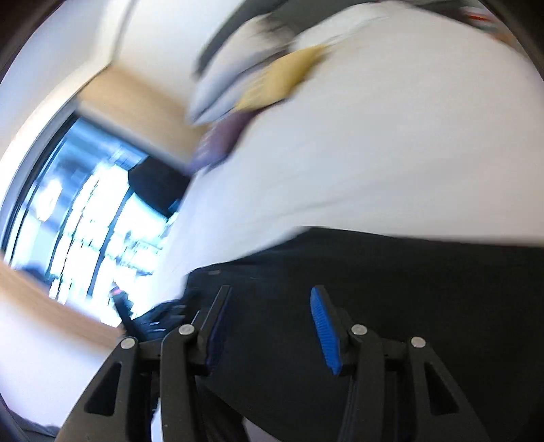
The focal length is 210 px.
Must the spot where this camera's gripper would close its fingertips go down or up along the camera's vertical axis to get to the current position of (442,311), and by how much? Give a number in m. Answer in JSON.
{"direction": "down", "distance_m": 0.024}

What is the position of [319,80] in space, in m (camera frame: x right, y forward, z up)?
(0.159, 0.549, 0.522)

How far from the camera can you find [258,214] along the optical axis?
1.423ft

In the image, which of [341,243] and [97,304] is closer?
[341,243]

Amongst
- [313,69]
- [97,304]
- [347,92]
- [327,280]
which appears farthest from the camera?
[97,304]

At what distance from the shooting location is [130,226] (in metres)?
2.215

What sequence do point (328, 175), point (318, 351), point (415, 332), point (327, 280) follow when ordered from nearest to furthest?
point (415, 332) < point (318, 351) < point (327, 280) < point (328, 175)

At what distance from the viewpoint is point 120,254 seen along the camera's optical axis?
6.940ft

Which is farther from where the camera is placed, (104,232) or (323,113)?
(104,232)

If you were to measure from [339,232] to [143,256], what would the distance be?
269.2 centimetres

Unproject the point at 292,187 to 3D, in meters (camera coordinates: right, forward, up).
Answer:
(0.039, 0.381, 0.088)

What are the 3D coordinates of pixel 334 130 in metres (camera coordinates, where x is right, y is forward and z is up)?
(0.123, 0.360, 0.204)

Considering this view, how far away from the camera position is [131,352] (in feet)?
0.200

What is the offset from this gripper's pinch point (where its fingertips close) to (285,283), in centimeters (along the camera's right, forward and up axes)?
(1.6, 12.7, -2.3)

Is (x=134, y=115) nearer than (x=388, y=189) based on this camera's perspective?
No

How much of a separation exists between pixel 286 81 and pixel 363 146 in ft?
2.105

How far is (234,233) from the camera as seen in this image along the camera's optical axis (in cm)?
47.4

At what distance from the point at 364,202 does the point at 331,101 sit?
336mm

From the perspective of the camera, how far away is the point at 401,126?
239 mm

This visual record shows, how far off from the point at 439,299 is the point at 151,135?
2.447m

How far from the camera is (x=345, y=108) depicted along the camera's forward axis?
1.196 ft

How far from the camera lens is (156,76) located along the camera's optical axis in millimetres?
1622

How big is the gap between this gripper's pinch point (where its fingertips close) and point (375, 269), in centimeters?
11.3

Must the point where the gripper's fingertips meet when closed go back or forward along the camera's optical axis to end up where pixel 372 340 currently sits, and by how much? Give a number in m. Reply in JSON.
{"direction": "back", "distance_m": 0.058}

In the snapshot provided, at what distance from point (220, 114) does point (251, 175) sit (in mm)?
1162

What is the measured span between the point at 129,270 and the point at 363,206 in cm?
282.9

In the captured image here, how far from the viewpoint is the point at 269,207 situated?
40.9 centimetres
